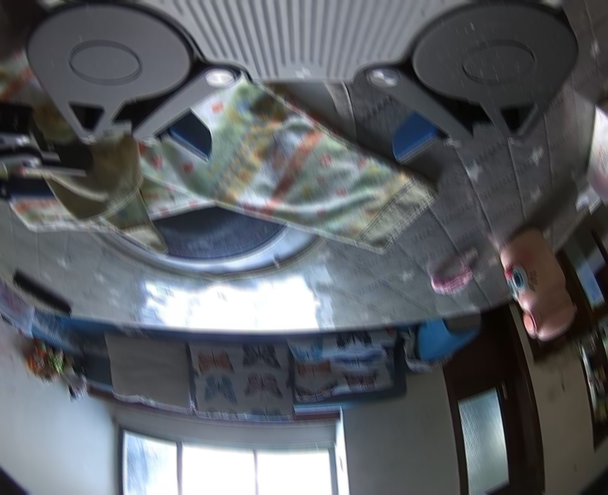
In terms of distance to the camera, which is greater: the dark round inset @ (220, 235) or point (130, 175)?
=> The dark round inset @ (220, 235)
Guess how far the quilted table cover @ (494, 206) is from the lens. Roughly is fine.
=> ~278 mm
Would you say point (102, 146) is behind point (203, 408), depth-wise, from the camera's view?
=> No
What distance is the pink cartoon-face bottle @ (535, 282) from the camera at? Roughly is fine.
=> ~274 mm
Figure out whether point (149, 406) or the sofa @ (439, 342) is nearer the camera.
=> The sofa @ (439, 342)
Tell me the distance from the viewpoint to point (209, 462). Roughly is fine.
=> ~1805 mm
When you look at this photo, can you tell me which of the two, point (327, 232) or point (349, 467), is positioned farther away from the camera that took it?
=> Point (349, 467)
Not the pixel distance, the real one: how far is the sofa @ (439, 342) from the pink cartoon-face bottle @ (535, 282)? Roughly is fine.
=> ~1129 mm
